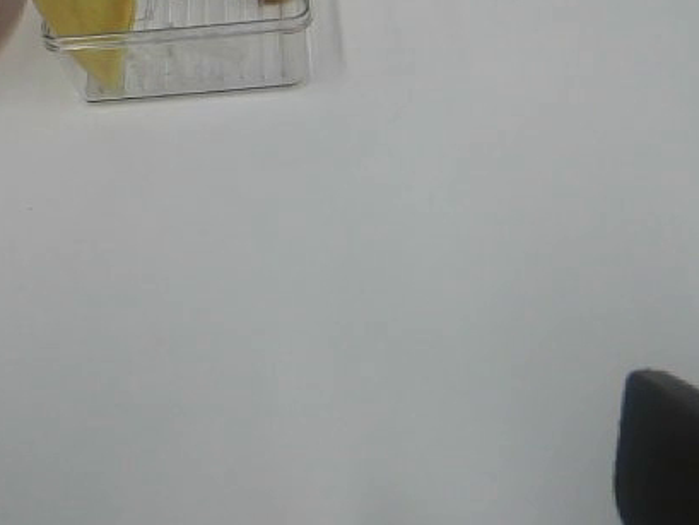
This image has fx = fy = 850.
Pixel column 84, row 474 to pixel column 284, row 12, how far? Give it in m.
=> 0.27 metres
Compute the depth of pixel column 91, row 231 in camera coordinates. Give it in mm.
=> 392 millimetres
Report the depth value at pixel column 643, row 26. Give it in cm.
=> 46 centimetres
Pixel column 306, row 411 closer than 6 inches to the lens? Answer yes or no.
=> no
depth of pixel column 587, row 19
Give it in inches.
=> 18 inches
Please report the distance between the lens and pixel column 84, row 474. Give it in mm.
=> 331 millimetres
